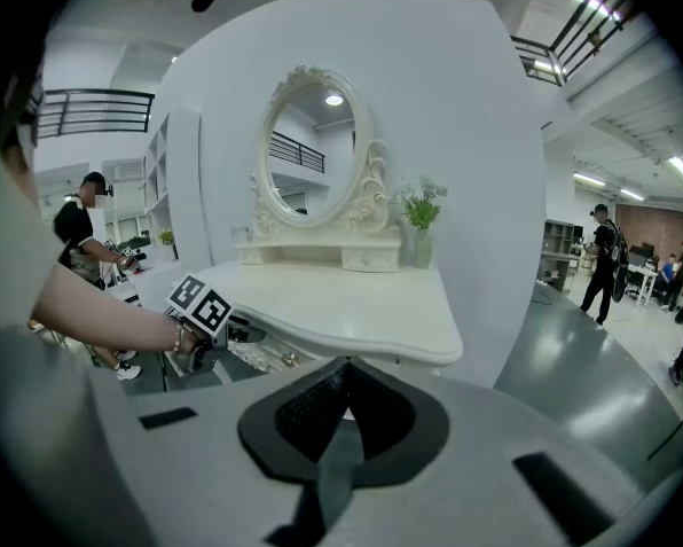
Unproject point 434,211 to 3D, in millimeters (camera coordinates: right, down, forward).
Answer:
(268, -179, 441)

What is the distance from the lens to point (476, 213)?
465 mm

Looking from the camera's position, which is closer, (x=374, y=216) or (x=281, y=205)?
(x=374, y=216)

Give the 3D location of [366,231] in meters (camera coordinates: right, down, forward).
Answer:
(0.087, -0.150, 0.594)

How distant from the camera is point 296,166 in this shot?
0.68 m

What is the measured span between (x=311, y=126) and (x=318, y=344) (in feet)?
2.66

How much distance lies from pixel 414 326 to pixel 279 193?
2.607ft

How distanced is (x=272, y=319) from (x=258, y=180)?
0.72 m

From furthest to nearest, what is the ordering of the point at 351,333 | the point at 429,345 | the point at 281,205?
the point at 281,205 > the point at 351,333 > the point at 429,345

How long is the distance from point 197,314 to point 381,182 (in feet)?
1.96

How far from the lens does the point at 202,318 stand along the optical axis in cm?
22.9

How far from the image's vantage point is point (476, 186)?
1.440 feet

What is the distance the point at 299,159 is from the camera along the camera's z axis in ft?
2.18

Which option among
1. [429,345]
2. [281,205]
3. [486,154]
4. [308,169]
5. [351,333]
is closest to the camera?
[429,345]

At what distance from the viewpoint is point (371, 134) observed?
0.49 meters

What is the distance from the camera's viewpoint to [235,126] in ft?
2.40

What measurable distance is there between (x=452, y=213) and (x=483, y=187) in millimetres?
143

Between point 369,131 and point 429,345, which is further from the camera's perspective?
point 369,131

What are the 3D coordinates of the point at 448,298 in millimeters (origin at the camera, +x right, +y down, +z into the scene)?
(403, 96, 579)

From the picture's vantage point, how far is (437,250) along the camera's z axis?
0.55 m

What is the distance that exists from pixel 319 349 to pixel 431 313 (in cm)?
20.1

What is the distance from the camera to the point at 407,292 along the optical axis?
1.206 feet
